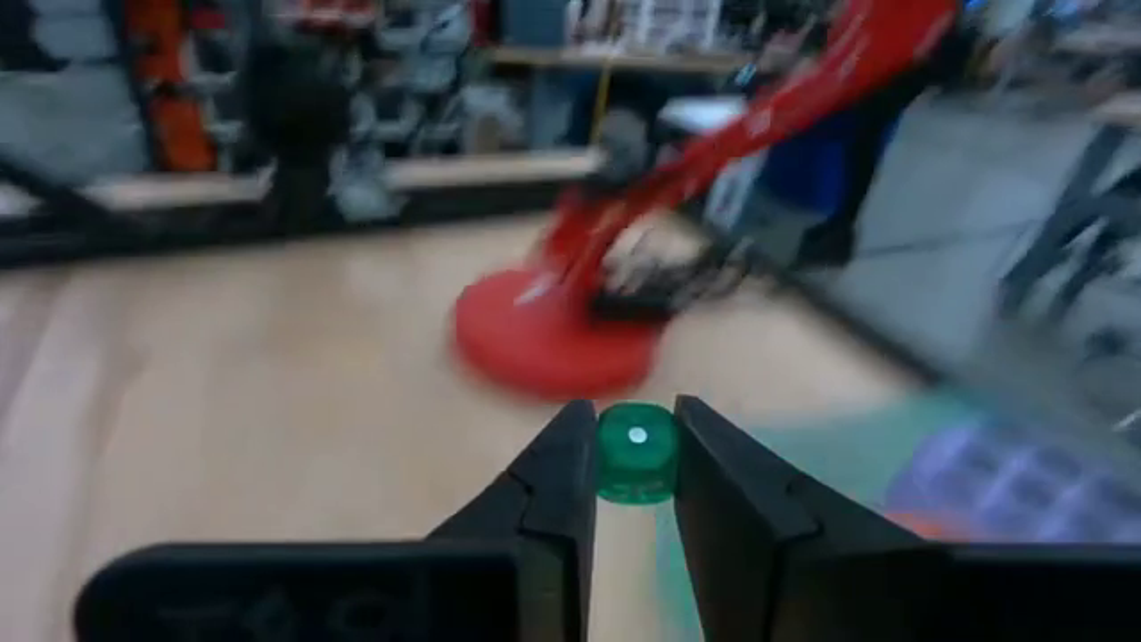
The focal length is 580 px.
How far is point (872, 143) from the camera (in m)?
2.77
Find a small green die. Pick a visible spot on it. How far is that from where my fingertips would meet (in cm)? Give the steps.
Where the fingertips would meet: at (635, 423), depth ≈ 10.9 cm
Small green die: at (632, 453), depth ≈ 9.4 cm
Ahead = object depth − fingertip depth = 9.4 − 10.9 = -1.5 cm
Right of the fingertips ≈ -0.2 cm
Down from the fingertips ≈ 0.2 cm
Total distance = √(ahead² + right² + down²) = √((-1.5)² + (-0.2)² + 0.2²) = 1.5 cm
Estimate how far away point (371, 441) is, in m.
0.32
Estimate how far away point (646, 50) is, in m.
2.09
